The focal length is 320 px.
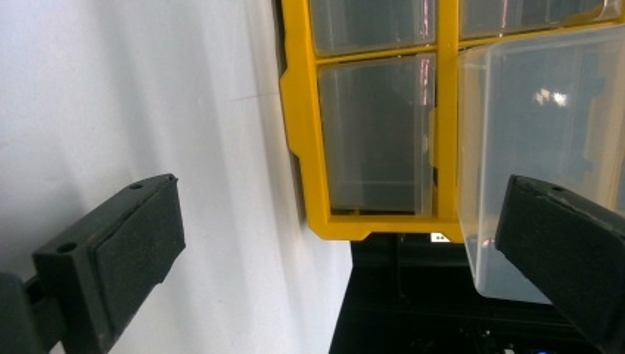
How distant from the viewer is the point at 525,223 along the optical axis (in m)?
0.08

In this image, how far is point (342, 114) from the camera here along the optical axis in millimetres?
239

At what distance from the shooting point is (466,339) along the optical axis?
1.17 meters

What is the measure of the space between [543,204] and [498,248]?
0.069 feet

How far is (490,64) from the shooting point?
12.8cm

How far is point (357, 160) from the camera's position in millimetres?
246

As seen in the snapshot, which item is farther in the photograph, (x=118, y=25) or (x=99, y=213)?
(x=118, y=25)

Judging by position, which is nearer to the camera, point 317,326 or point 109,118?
point 109,118

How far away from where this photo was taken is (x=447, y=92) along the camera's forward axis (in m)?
0.21

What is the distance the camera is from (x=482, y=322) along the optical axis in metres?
1.14

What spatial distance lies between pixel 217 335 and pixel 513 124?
0.16 meters

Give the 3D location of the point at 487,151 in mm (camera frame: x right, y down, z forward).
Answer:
(74, -11, 135)

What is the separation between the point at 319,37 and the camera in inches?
8.80

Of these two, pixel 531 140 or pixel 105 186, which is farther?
pixel 531 140

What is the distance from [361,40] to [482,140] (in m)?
0.12

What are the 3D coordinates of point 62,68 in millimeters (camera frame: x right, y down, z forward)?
(-66, -28, 84)

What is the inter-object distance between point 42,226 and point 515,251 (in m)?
0.12

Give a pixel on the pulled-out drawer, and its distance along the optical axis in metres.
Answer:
(544,133), 0.133 metres
